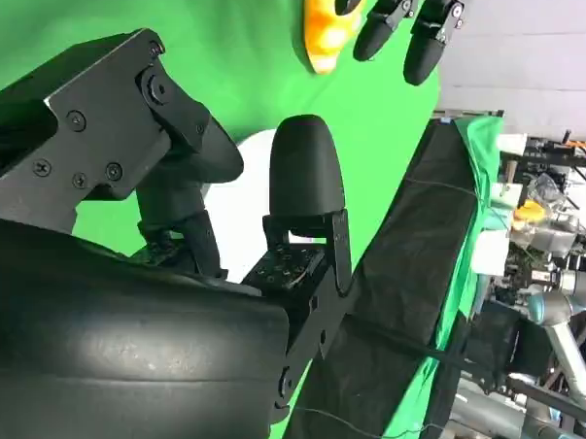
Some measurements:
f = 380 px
So how much further back is point (x=378, y=18) than point (x=5, y=78), then in centimetres? Answer in JSON. -> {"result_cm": 6.8}
So how much further back is point (x=349, y=186) than point (x=368, y=33), then in centimetres? Answer in JSON. -> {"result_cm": 27.8}
how far away is point (x=438, y=16) from the camera in this shot
(Unit: centimetres) Answer in JSON. -> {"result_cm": 24.8}
In this image, is point (x=430, y=56) over 12 cm away from the camera? Answer in JSON. -> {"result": true}
Looking at this photo, what's the depth of point (x=123, y=208) in centimetres? Answer in JSON. -> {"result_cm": 25.2}
